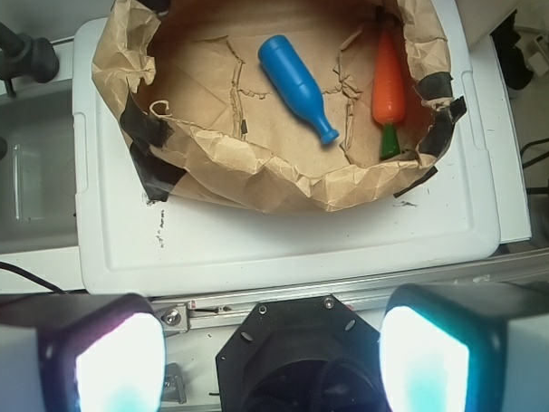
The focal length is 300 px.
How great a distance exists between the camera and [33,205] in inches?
11.18

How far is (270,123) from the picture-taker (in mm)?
293

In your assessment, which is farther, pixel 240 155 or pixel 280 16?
pixel 280 16

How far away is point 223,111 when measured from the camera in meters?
0.29

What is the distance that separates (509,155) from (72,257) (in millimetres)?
455

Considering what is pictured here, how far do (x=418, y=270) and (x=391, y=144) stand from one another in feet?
0.40

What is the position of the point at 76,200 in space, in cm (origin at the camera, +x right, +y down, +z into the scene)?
(-19.5, -0.5, 28.0)

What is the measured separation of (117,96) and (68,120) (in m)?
0.15

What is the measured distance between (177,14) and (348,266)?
0.976 feet

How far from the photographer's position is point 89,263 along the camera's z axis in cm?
27.6

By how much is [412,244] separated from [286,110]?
17.9cm

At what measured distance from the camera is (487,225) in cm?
29.1

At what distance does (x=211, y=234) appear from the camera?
284 millimetres

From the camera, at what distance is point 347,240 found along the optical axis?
28.7 cm

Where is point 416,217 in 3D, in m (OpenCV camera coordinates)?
(0.138, 0.011, 0.291)

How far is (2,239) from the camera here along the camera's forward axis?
0.919 ft

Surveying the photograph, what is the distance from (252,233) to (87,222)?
0.530 feet

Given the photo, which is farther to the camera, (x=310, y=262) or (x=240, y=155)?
(x=310, y=262)

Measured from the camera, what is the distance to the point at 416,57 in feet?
0.66

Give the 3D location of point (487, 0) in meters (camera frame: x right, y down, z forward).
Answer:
(0.193, -0.185, 0.247)
